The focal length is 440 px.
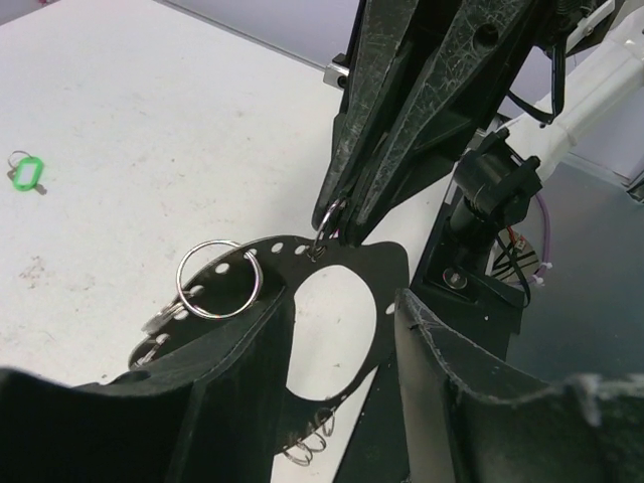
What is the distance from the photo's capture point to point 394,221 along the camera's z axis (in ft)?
1.844

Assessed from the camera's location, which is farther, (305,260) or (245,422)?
(305,260)

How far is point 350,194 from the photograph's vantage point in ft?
0.485

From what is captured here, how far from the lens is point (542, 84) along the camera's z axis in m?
0.655

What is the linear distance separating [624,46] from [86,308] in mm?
573

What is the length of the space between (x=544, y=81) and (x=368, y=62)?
63.2 centimetres

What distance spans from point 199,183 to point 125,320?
0.193 m

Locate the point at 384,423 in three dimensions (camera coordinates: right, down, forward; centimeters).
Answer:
(6.0, 17.2, 40.5)

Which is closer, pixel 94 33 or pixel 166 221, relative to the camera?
pixel 166 221

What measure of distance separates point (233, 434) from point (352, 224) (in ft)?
0.260

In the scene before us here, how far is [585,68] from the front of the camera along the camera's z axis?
0.407 m

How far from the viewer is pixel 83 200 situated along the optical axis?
51.3 centimetres

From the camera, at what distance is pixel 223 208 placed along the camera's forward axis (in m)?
0.534

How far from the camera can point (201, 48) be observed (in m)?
0.730

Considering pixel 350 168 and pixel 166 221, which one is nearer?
pixel 350 168

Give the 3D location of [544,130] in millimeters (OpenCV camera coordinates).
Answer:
(225, -112, 422)

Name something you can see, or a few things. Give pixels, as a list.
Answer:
- ring (331, 215)

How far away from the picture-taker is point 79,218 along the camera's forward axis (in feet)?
1.632
